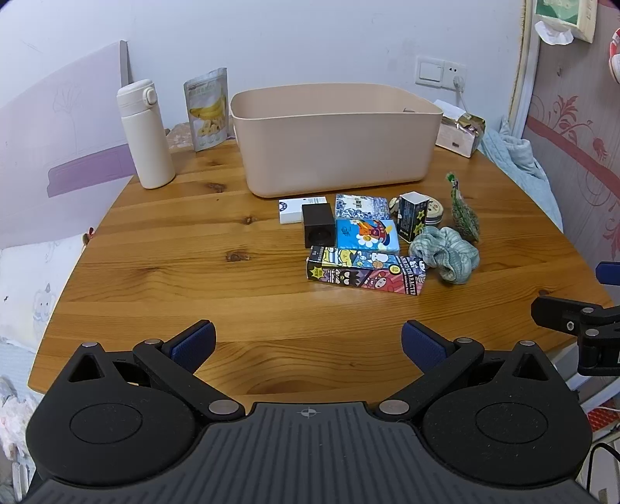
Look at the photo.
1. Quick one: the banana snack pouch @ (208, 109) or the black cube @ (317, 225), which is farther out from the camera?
banana snack pouch
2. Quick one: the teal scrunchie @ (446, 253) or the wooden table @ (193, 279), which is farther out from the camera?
wooden table
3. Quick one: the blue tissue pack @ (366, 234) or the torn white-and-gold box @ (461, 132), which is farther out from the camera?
torn white-and-gold box
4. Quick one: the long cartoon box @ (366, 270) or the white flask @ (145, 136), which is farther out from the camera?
white flask
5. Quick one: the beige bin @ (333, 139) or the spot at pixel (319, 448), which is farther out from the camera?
beige bin @ (333, 139)
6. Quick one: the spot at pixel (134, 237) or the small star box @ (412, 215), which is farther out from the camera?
spot at pixel (134, 237)
